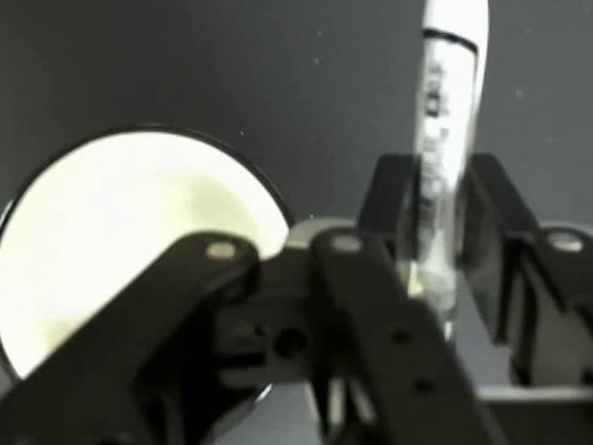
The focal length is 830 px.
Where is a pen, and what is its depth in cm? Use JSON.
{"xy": [445, 115], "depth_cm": 15.9}
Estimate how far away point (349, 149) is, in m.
0.35
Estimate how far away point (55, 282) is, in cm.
24.6
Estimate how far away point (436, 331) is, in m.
0.10
